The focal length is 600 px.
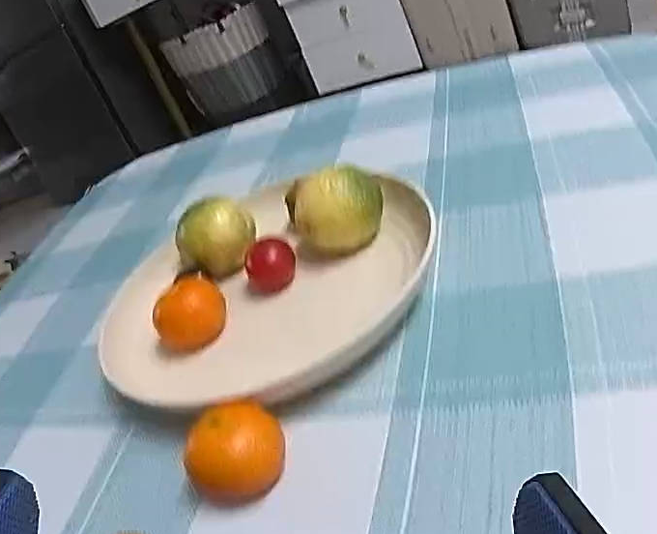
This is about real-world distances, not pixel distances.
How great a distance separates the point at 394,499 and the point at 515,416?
0.056m

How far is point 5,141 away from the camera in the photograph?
232.4cm

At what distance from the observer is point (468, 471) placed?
203 mm

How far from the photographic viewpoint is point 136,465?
26.4cm

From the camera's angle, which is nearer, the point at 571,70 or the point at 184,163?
the point at 571,70

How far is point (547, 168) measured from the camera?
1.151 ft

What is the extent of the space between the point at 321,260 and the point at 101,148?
1986mm

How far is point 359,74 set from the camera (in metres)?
1.776

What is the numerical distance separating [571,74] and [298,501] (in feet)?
1.355

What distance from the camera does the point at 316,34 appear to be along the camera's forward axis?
172.4 cm

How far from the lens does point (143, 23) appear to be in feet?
6.330

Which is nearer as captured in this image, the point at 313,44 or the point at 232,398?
the point at 232,398

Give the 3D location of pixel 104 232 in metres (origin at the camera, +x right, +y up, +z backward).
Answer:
(-0.210, 0.035, -0.534)

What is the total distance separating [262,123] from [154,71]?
5.149 ft

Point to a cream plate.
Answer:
(345, 325)

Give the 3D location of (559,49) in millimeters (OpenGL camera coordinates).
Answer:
(223, 209, -512)

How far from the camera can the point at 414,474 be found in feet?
0.690

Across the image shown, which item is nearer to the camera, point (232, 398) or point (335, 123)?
point (232, 398)
